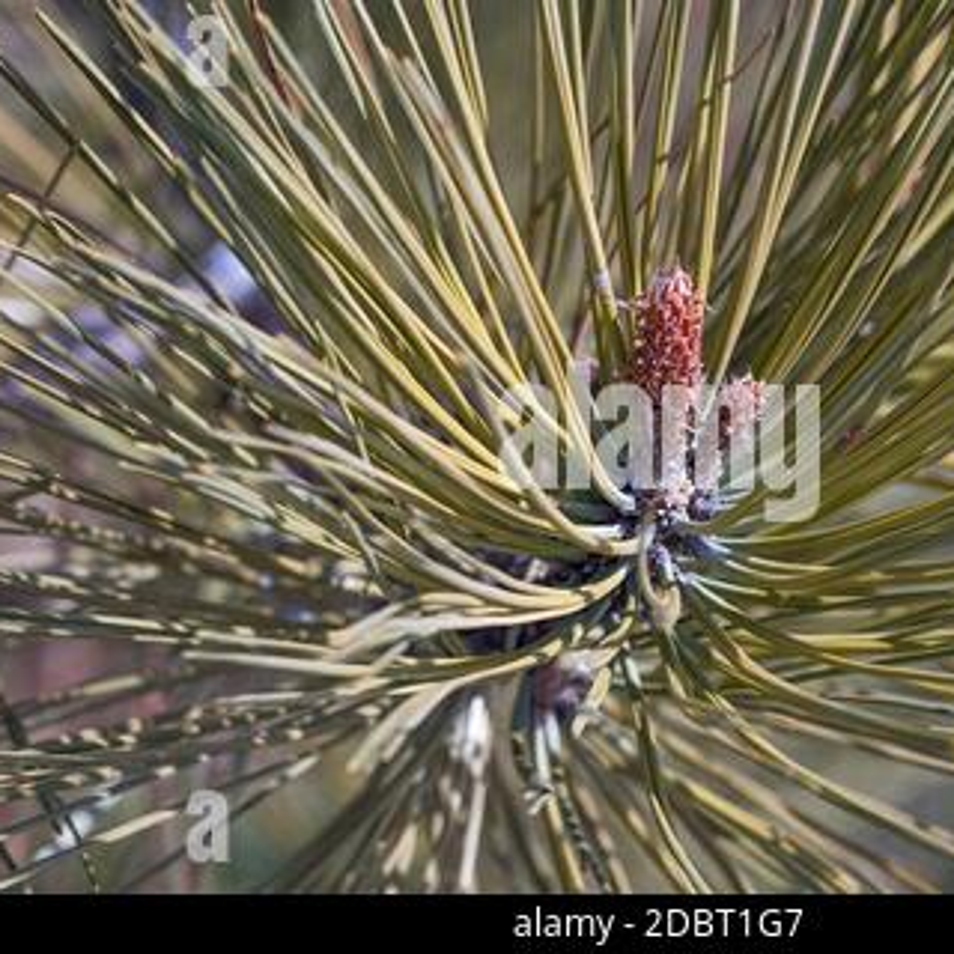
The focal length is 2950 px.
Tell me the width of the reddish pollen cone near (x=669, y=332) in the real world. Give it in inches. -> 0.4
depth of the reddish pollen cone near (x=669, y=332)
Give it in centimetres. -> 47.9
